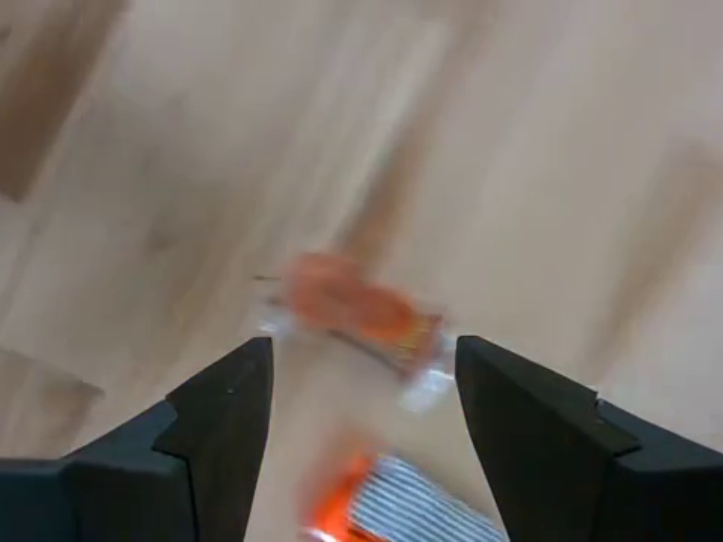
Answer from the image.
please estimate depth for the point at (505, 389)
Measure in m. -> 0.085 metres
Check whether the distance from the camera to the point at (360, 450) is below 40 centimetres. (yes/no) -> yes
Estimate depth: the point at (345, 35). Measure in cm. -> 15.4 centimetres
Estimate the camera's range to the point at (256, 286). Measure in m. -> 0.153 metres
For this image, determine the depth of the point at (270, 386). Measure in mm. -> 97 millimetres
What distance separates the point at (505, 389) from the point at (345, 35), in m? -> 0.120 metres
